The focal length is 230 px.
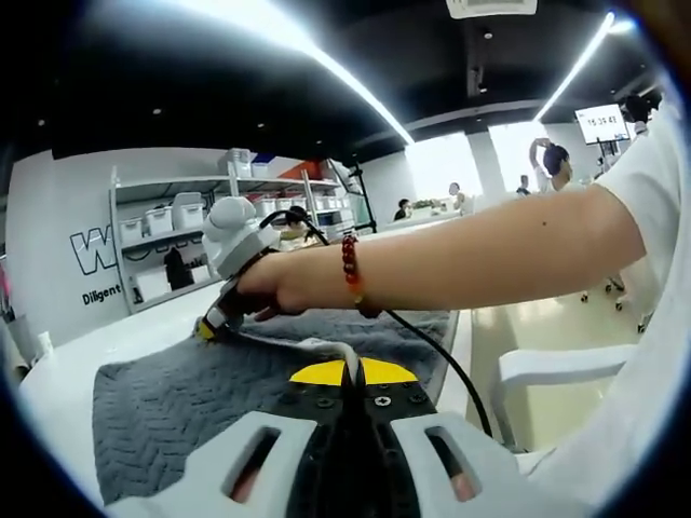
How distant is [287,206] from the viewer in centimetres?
331.1

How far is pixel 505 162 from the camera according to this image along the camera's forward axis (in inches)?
160.27

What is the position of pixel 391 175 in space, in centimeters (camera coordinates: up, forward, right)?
(205.9, 539.0, 105.9)

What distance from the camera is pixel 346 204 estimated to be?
4.706 metres

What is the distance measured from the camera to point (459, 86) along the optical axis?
9.047 ft

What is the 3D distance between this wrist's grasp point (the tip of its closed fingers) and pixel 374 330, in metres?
0.102

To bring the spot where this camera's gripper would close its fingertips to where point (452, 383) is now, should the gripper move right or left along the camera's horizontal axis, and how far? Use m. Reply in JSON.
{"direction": "right", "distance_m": 0.072}

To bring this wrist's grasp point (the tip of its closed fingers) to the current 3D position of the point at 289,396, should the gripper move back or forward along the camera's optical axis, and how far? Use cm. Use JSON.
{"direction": "back", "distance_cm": 5.4}

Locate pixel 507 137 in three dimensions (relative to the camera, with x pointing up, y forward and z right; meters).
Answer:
(2.843, 3.864, 3.761)

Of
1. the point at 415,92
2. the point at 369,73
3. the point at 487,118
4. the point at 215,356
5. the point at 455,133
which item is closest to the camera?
the point at 215,356

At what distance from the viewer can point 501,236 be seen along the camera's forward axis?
0.125 metres

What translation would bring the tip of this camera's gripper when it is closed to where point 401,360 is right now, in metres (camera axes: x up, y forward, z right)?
(-0.029, 0.035, 0.043)

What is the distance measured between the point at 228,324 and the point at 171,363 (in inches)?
3.89

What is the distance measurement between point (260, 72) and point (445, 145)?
4.394m

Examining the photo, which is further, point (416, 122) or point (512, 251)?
point (416, 122)

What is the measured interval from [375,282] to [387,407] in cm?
10.8

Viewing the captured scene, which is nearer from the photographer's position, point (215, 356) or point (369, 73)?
point (215, 356)

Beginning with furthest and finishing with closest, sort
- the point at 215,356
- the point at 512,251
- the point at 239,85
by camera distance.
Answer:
1. the point at 239,85
2. the point at 215,356
3. the point at 512,251

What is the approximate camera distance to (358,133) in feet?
13.679

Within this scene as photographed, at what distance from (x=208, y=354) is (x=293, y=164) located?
14.888ft

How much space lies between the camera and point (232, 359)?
198 millimetres

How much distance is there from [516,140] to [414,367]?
6.041 meters

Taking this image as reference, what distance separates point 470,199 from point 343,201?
2.515 meters

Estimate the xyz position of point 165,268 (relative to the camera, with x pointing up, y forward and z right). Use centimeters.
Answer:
(-11.0, 183.6, -193.1)

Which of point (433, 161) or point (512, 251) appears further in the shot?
point (433, 161)

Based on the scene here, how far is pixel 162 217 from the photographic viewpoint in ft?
5.232

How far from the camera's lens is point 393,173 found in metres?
5.358
